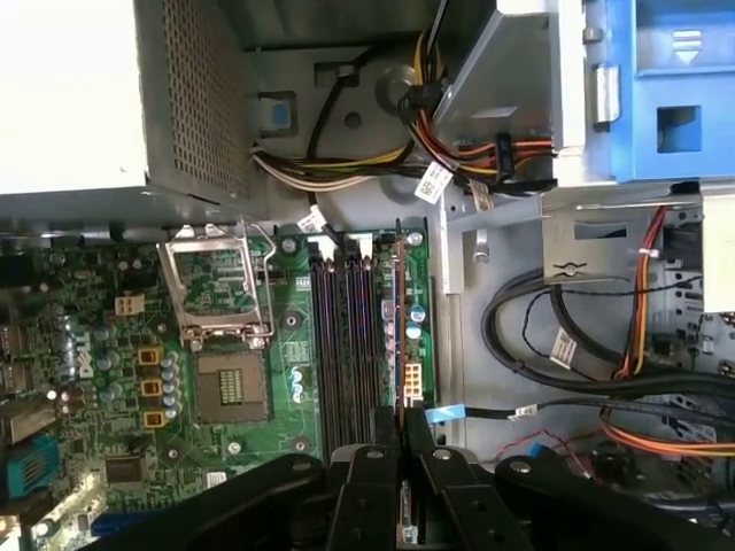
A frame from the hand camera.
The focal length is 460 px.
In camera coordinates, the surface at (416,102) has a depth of 203 millimeters.
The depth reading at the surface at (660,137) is 111 millimeters.
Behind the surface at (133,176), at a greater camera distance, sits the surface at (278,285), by 144 millimeters.
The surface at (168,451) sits 265 millimeters from the camera.
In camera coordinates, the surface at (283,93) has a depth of 262 millimeters.
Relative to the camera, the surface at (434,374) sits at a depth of 271 millimeters.
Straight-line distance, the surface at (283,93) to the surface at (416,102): 97 millimeters.
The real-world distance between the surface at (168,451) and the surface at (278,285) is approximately 119 millimeters.
